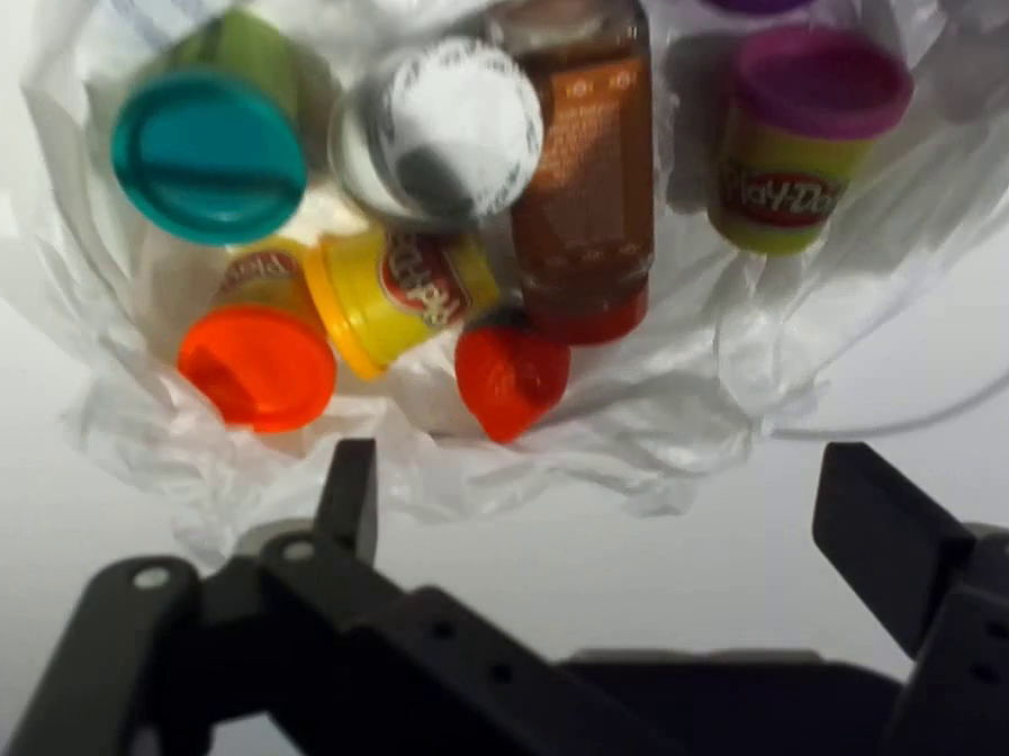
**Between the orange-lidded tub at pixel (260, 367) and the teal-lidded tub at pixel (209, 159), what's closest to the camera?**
The teal-lidded tub.

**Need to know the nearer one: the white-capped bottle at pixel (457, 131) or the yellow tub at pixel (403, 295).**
The white-capped bottle.

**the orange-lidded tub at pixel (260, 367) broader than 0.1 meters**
No.

